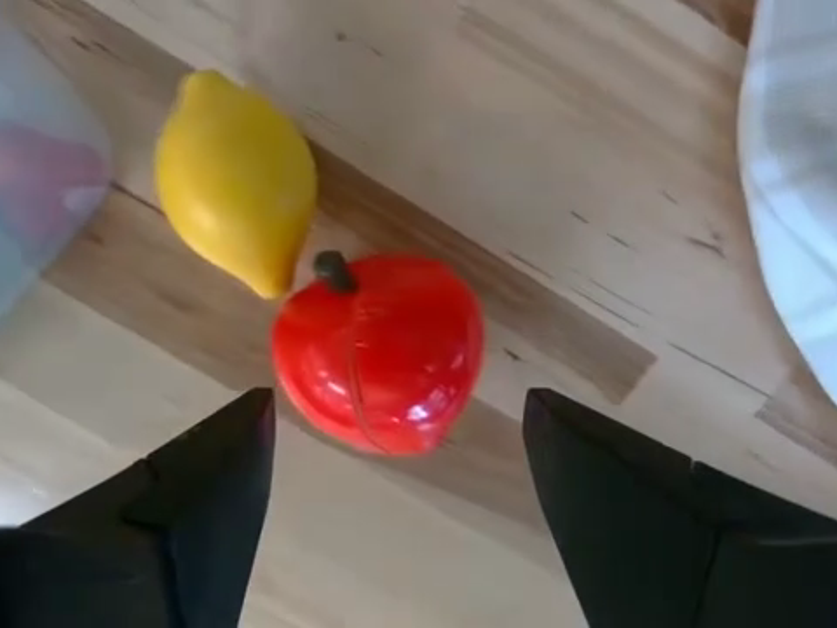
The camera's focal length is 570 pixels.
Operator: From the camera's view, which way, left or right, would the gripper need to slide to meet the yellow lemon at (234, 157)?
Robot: Left.
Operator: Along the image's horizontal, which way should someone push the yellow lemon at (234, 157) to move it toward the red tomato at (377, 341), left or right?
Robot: Right.
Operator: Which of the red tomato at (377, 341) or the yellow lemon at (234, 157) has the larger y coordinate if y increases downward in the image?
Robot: The red tomato.
